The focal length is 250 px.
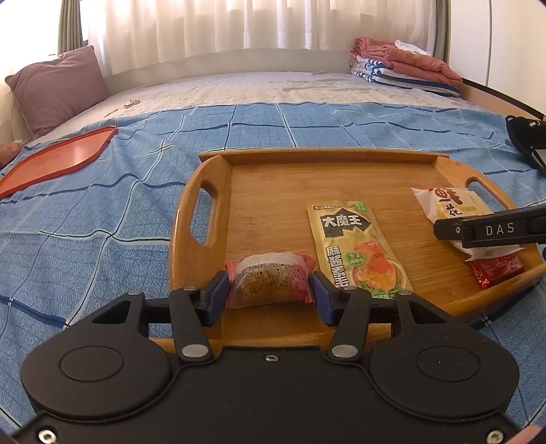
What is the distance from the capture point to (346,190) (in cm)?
26.7

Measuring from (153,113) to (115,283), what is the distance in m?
0.573

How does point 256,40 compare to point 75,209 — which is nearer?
point 75,209

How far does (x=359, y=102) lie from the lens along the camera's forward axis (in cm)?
62.8

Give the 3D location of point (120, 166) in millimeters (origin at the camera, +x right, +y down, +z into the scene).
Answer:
(-228, -74, 331)

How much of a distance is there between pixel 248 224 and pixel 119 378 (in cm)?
18.5

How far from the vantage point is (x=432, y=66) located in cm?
94.0

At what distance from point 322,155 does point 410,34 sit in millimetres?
1612

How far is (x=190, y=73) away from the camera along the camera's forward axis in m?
1.241

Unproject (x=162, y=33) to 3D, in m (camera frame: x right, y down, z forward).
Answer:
(-0.614, -1.024, 1.063)

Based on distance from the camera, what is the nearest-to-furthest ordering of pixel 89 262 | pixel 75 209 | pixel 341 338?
pixel 341 338
pixel 89 262
pixel 75 209

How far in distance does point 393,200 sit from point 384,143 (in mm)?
192

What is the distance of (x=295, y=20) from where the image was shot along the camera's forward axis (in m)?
1.096

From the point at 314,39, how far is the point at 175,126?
113.4 cm

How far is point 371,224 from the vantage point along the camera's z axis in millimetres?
213

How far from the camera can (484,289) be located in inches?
5.29

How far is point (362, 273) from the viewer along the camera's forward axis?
0.559 feet

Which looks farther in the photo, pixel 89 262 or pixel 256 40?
pixel 256 40

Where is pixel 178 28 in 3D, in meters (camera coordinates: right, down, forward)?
(-0.520, -1.039, 1.063)

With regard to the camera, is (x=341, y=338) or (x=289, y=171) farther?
(x=289, y=171)

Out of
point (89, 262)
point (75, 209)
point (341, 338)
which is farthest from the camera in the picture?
point (75, 209)

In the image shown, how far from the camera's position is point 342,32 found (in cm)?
116.6

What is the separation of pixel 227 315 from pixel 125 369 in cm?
10.2
